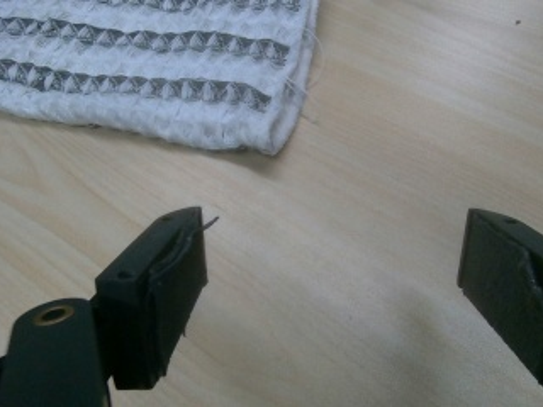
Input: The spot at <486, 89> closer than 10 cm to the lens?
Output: no
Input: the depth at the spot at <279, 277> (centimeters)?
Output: ~12.9 cm
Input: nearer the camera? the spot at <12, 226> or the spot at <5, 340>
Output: the spot at <5, 340>
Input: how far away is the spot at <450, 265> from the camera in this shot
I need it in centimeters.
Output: ~12.4 cm
